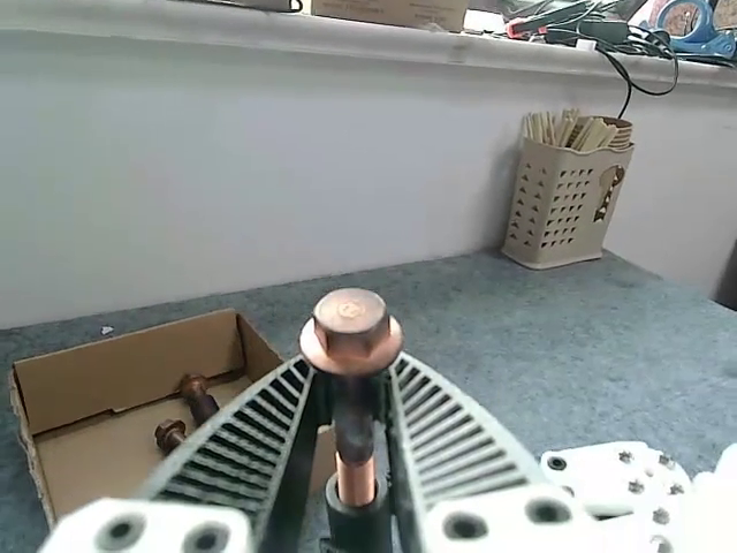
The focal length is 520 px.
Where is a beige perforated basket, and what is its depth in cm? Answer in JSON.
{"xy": [565, 191], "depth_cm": 63.8}
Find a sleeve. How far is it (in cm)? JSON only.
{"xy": [351, 507], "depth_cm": 14.3}
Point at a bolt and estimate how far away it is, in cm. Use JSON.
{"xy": [351, 330], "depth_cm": 10.6}
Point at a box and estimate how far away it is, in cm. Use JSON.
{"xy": [114, 356], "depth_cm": 35.8}
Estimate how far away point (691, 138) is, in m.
0.83
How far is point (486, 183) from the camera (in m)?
0.67
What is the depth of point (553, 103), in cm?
67.1
